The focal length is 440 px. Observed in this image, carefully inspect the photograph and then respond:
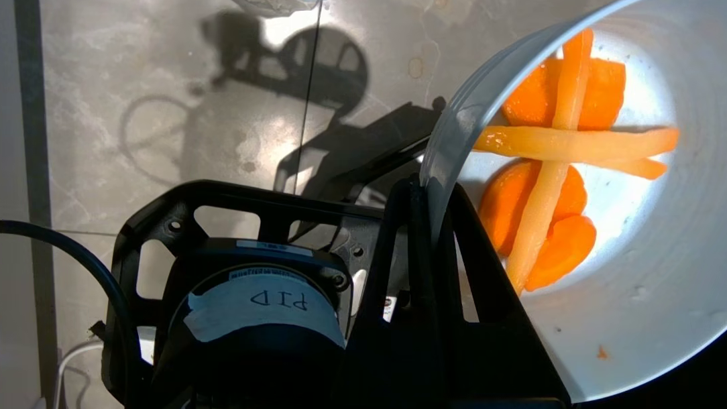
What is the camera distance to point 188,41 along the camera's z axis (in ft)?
2.123

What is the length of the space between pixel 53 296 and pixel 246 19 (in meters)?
0.558

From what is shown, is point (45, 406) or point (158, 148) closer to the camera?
point (158, 148)

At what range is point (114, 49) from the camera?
24.95 inches

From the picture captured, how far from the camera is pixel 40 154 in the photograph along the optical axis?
66.5 cm

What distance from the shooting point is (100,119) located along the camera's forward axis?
2.174 feet

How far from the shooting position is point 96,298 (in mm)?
764

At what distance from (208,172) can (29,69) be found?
0.875 ft

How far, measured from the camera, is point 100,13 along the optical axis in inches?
24.24

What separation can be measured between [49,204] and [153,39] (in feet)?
0.991

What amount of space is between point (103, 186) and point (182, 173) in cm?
11.8

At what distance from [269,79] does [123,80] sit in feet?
0.674

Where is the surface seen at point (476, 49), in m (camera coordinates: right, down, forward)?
(0.190, -0.261, 0.726)

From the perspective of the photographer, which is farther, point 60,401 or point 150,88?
point 60,401

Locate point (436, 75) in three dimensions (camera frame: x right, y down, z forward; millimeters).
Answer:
(123, -217, 731)

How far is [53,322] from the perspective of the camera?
2.518 feet

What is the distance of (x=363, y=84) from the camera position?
71.6 cm

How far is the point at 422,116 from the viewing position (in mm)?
752

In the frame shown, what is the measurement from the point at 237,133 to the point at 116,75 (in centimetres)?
18.1

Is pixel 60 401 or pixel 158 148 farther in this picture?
pixel 60 401

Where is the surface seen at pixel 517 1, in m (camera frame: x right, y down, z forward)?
(0.254, -0.336, 0.706)
